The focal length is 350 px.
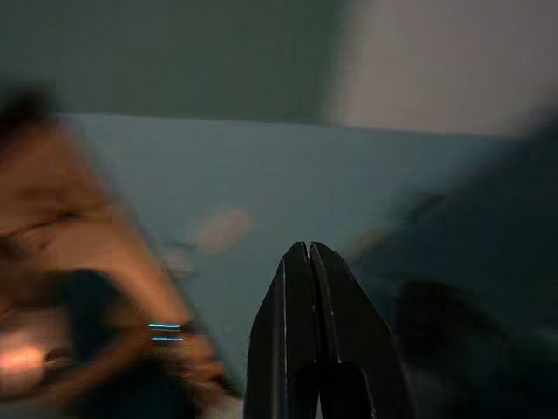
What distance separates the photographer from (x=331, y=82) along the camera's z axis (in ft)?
2.960

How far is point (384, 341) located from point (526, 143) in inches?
39.01

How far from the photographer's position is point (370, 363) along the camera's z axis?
0.070 m

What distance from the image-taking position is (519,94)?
84.9 cm

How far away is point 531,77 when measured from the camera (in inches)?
32.99

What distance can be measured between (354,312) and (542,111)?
102.6cm

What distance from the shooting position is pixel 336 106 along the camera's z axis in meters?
0.915

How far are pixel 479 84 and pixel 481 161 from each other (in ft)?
0.618

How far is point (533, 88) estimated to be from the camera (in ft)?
2.763

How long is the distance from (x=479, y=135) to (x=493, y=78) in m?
0.136

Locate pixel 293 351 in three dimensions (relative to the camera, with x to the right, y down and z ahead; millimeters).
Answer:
(3, 28, 69)

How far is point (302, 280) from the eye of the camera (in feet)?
0.274

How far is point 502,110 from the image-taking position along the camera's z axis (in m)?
0.861

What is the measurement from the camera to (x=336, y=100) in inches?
35.86

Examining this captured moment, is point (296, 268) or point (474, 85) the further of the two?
point (474, 85)

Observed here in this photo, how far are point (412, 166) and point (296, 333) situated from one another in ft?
2.985

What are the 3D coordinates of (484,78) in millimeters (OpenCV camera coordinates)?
(504, -316, 852)

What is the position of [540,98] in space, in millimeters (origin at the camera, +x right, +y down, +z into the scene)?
(632, -267, 844)

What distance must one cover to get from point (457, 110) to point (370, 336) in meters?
0.946

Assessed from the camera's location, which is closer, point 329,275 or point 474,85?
point 329,275

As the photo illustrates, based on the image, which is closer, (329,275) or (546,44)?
(329,275)
